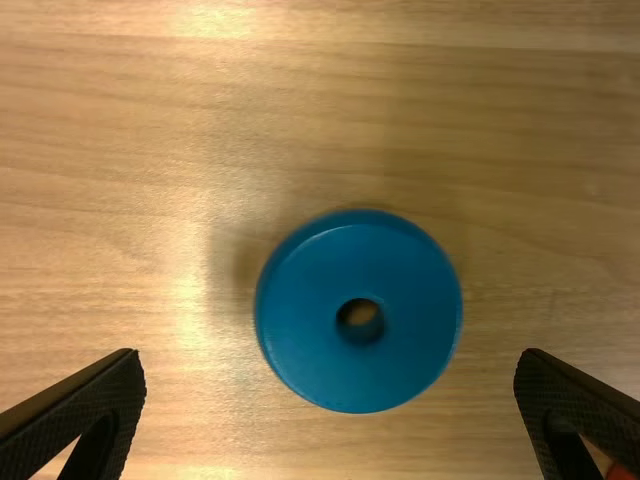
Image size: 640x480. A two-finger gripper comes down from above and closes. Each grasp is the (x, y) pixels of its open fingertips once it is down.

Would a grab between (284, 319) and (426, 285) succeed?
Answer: No

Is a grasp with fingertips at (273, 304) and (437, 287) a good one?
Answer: No

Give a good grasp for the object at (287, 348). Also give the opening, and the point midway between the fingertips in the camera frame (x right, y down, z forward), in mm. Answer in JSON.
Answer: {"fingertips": [[231, 331], [481, 272]], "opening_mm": 87, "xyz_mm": [11, 22, 133]}

